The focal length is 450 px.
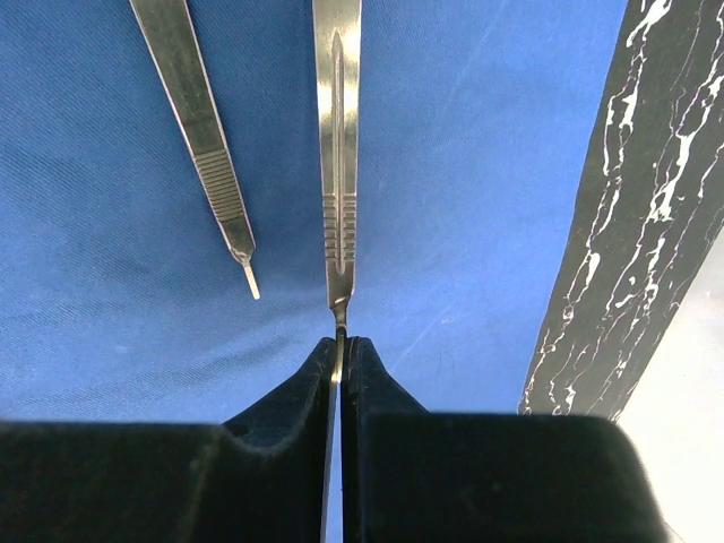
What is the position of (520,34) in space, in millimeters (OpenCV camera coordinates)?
(50, -76, 140)

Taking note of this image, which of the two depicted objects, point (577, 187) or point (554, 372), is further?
point (554, 372)

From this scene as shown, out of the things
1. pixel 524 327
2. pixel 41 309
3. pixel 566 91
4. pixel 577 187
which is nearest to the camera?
pixel 41 309

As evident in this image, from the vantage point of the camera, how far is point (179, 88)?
0.331ft

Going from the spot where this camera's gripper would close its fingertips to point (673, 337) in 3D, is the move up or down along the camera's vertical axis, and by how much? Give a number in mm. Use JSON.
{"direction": "down", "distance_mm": 45}

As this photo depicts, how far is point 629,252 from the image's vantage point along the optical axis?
28.9 cm

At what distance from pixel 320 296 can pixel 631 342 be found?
1.167 ft

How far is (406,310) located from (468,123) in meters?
0.082

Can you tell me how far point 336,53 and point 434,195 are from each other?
6.8 cm

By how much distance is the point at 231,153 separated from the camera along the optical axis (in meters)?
0.118

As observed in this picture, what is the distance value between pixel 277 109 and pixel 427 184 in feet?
0.204

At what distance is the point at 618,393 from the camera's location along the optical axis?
483mm

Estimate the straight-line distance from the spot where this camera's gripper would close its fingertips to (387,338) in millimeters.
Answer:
56

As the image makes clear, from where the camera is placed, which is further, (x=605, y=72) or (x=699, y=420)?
(x=699, y=420)

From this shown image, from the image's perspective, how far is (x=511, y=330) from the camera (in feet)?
0.840

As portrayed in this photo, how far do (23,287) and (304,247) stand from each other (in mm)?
78

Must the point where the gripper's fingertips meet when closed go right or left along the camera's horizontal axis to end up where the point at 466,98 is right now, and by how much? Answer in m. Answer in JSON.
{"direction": "right", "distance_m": 0.042}

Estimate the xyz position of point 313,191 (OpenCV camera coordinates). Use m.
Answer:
(-0.015, -0.026, 0.137)

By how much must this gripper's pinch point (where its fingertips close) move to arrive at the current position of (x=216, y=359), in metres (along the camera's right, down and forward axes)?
(-0.045, 0.013, 0.011)

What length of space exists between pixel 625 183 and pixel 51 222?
25.5 centimetres

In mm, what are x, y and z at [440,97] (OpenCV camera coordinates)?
(24, -56, 139)

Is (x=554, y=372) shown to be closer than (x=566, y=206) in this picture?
No

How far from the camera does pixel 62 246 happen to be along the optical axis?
0.364 feet

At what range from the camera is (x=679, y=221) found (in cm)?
29.8

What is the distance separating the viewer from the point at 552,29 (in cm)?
14.5

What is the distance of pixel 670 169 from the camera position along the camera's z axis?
0.823ft

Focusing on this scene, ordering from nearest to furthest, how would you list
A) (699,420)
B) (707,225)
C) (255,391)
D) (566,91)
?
(255,391) < (566,91) < (707,225) < (699,420)
